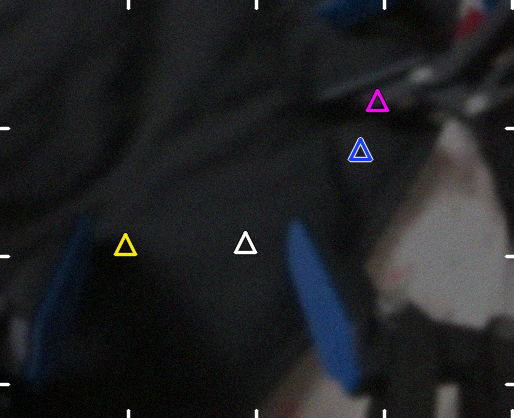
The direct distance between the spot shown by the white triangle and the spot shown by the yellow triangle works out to 0.045 m.
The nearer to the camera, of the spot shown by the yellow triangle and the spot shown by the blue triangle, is the spot shown by the yellow triangle.
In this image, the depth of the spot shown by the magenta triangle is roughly 0.174 m.
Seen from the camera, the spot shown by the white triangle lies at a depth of 0.158 m.
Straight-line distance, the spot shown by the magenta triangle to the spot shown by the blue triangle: 0.025 m.
